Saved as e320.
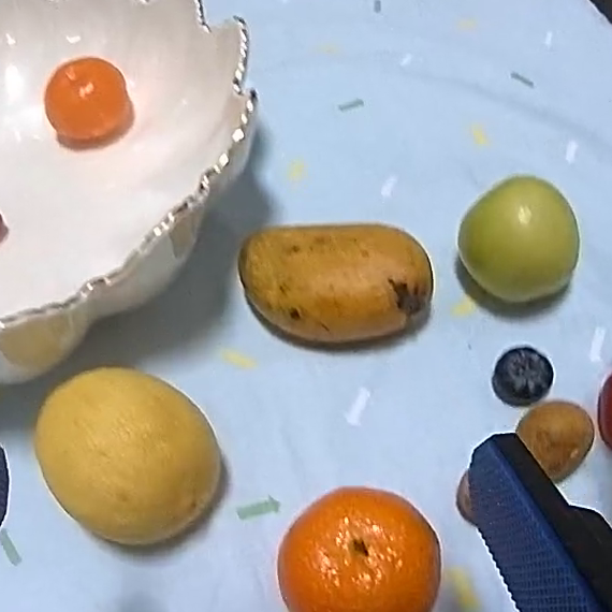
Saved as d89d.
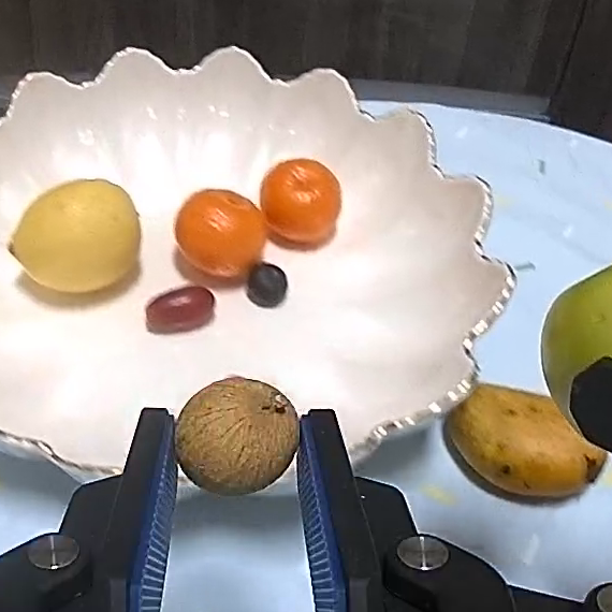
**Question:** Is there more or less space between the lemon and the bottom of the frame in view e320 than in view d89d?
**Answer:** less

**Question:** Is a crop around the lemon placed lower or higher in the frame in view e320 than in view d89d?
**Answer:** lower

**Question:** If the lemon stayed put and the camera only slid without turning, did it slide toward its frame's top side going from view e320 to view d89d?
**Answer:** no

